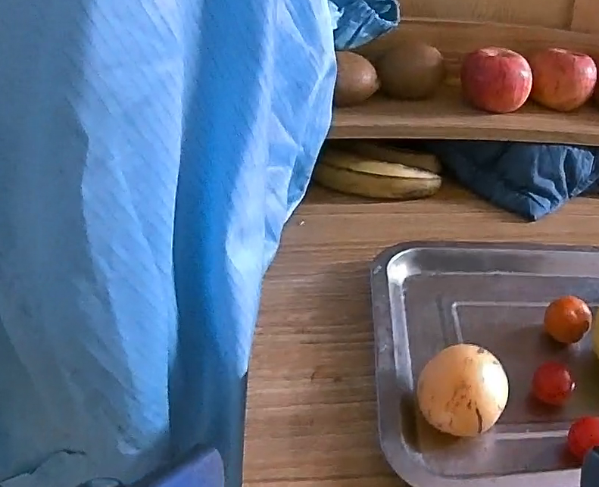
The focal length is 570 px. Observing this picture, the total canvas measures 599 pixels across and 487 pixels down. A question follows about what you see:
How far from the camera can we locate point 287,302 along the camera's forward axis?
1.220ft

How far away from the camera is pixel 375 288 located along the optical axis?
355 millimetres

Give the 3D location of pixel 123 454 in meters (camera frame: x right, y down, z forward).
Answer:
(-0.108, 0.119, 0.302)

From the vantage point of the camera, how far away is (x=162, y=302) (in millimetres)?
282

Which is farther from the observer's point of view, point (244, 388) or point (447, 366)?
point (244, 388)

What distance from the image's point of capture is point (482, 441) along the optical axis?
266 millimetres

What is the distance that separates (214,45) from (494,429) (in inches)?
10.52

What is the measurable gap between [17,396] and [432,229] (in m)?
0.339

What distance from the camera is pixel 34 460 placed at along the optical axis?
14.99 inches

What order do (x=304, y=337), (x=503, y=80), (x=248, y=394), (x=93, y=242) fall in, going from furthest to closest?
1. (x=503, y=80)
2. (x=304, y=337)
3. (x=248, y=394)
4. (x=93, y=242)

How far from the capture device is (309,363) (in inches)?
12.71

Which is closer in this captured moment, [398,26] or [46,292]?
[46,292]

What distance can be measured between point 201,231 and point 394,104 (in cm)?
24.4

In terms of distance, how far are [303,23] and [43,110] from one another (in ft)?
0.779

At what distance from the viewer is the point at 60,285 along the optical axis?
26.1 centimetres

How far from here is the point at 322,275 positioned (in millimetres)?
394

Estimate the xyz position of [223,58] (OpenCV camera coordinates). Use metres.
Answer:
(-0.047, -0.108, 0.314)

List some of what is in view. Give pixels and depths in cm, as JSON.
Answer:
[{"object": "light blue garment", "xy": [42, 129], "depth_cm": 23.2}, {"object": "steel tray", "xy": [397, 335], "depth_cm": 32.4}]
